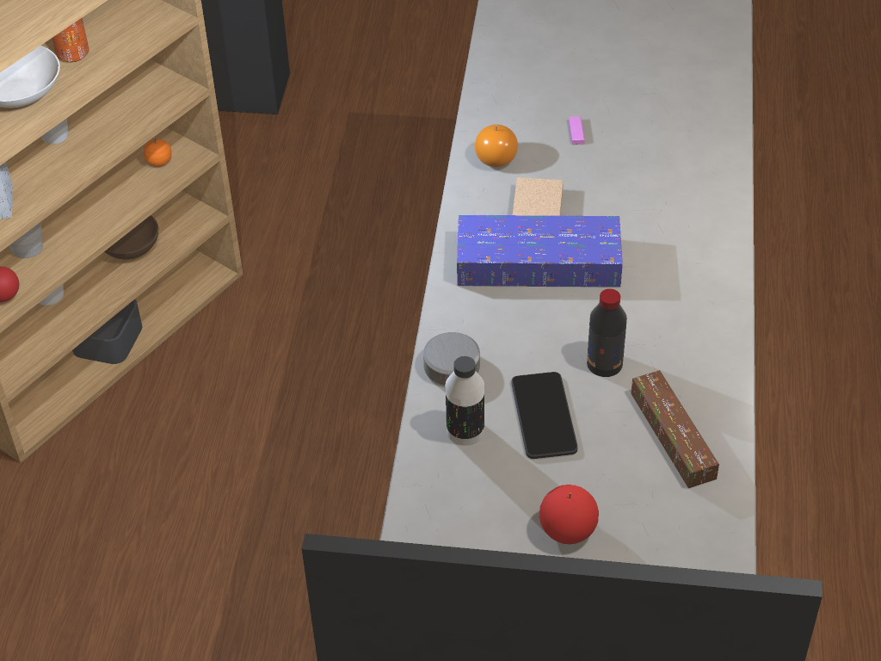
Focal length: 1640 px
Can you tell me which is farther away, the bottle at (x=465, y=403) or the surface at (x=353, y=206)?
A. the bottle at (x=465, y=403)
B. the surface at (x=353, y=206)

B

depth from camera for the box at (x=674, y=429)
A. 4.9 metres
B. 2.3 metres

B

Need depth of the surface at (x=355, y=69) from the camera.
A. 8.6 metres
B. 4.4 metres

B

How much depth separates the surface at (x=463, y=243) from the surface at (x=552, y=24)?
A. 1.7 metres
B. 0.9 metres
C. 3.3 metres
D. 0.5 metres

D

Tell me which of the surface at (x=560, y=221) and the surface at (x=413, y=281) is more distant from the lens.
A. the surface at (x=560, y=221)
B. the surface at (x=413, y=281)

B

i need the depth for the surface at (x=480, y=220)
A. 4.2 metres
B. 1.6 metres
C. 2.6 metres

C

